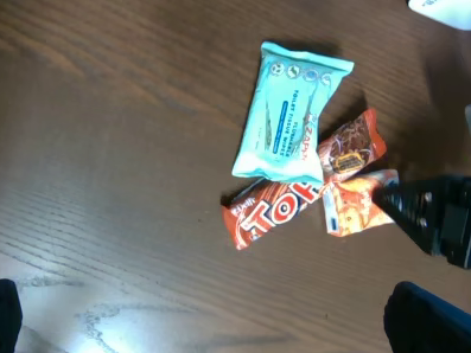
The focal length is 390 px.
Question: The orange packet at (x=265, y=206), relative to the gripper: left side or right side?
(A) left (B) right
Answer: B

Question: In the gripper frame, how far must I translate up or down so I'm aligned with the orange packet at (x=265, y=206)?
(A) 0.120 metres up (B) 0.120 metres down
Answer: B

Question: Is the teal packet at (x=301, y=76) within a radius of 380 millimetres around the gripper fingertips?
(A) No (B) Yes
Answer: B

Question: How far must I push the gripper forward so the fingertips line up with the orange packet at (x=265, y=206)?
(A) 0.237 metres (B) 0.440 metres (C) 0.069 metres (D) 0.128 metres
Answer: A

